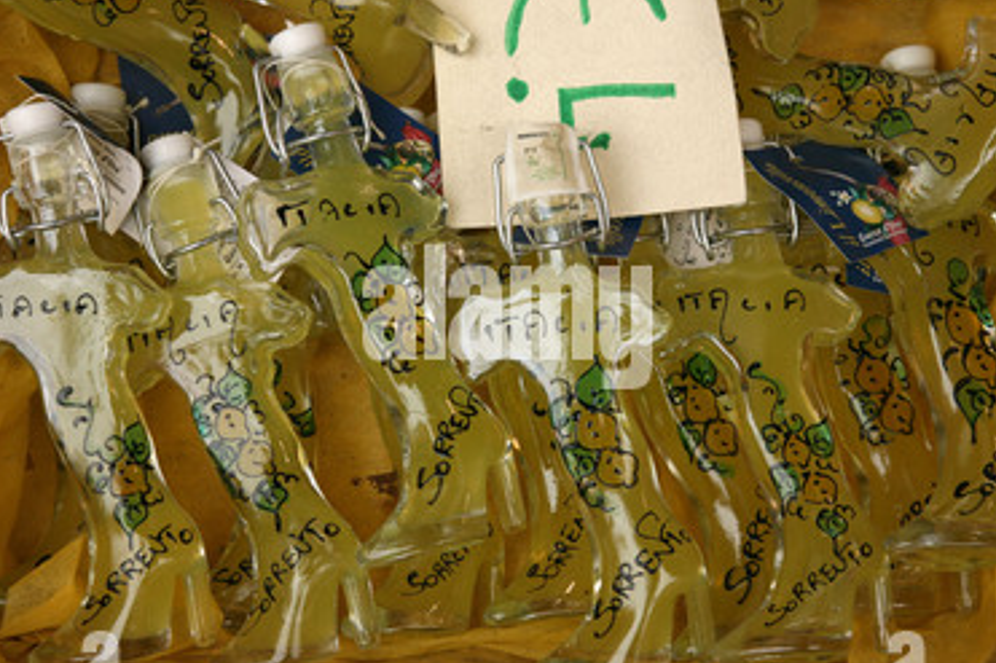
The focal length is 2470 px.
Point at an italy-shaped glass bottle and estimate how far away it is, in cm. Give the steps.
Position in the image: (87, 393)
Opposite edges: (17, 108), (157, 650)
Span in the image = √((157 − 17)² + (650 − 108)²) = 560 px
Physical span ≈ 18.2 cm
Distance = focal length × physical span ÷ span in the image = 2470 × 18.2 ÷ 560 = 80.3 cm
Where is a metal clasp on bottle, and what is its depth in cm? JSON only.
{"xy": [52, 224], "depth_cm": 80.2}
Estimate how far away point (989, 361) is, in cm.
84.4
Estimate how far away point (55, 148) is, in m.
0.798
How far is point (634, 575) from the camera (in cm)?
79.1
